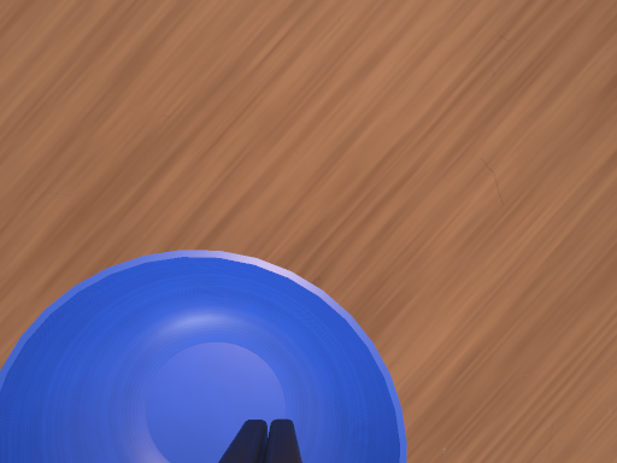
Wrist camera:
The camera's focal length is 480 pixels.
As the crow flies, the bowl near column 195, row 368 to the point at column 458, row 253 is 16cm.
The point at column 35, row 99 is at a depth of 25cm.
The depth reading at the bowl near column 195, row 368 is 26cm.
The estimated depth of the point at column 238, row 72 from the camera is 25cm.
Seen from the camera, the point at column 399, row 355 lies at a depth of 26cm.
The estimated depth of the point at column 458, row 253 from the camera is 26cm.
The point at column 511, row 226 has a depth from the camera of 26cm.
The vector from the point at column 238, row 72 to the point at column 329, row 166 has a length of 7cm.
